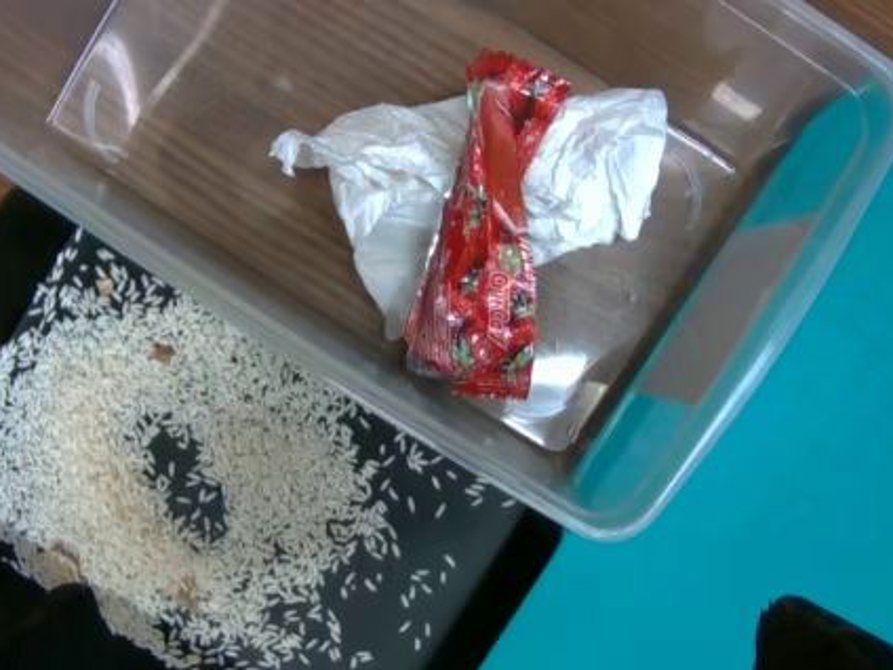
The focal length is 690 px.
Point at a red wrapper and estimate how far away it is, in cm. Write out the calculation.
Pixel: (470, 319)
Opposite edges: (462, 393), (510, 55)
Size in pixels = √((510 − 462)² + (393 − 55)²) = 341 px
Physical size ≈ 13.3 cm
Distance from the camera = focal length × physical size ÷ size in pixels = 690 × 13.3 ÷ 341 = 26.9 cm
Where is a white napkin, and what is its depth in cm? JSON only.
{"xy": [386, 150], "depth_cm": 26.0}
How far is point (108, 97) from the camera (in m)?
0.311
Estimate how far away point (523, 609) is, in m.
0.323
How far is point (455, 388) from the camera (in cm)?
28.2
